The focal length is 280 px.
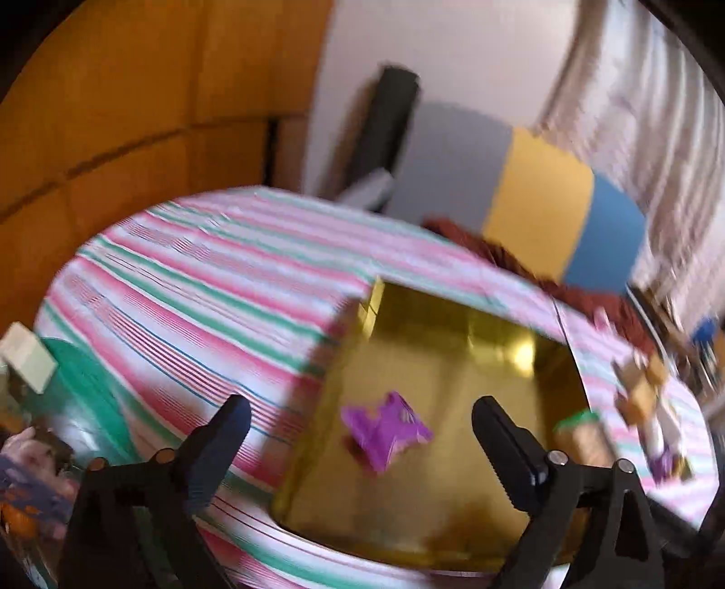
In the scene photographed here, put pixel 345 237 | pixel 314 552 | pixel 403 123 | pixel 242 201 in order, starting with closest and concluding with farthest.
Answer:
pixel 314 552 < pixel 345 237 < pixel 242 201 < pixel 403 123

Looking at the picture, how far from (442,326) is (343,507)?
9.43 inches

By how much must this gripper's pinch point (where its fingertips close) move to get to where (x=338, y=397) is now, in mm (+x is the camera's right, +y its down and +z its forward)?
(-20, 40, 122)

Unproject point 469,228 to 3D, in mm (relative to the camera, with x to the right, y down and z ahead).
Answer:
(402, -325, 934)

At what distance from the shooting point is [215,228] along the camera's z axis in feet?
1.438

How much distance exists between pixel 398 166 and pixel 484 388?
89.4cm

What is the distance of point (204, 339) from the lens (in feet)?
0.878

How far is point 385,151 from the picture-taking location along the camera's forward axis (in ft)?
3.153

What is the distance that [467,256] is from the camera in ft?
1.634

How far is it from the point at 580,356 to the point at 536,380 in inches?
6.21

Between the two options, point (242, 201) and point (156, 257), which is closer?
point (156, 257)

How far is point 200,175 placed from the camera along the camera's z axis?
0.645m

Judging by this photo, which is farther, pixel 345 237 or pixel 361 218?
pixel 361 218

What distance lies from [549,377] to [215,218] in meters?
0.627

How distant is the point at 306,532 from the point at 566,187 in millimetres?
1189

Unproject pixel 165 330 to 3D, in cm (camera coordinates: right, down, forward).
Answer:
(-22.2, 1.6, 26.1)

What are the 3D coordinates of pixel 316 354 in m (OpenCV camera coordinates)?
(-0.045, 0.039, 0.286)

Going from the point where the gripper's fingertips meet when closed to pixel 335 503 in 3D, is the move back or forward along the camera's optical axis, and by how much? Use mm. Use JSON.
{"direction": "forward", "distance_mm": 50}

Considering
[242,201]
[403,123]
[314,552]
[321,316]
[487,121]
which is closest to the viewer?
[314,552]

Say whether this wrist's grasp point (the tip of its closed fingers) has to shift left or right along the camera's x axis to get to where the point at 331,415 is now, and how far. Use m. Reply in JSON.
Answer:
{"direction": "left", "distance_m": 0.026}

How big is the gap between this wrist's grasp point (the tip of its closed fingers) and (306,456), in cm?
11.2

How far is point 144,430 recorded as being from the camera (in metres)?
0.176

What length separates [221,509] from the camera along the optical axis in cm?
15.4

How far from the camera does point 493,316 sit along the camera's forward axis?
0.312 metres

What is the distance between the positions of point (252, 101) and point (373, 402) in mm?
979

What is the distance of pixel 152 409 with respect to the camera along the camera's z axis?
0.194m

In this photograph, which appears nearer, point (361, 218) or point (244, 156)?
point (361, 218)
